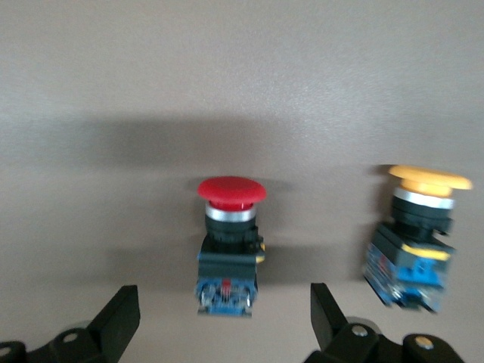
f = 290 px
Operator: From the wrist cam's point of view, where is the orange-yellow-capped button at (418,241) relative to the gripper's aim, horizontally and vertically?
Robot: 10.3 cm to the right, 3.0 cm up
